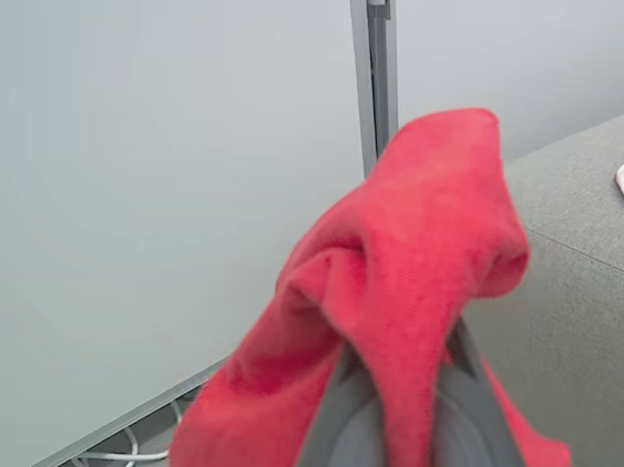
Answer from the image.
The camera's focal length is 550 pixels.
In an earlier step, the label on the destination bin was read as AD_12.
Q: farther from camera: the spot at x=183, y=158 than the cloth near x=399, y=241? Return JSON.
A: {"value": true}
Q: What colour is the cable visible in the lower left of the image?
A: The cable is white.
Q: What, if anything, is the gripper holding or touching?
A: The gripper is holding a red cloth.
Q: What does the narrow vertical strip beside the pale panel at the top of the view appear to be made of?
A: Grey metal
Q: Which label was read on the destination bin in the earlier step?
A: The label on the destination bin was read as AD_12.
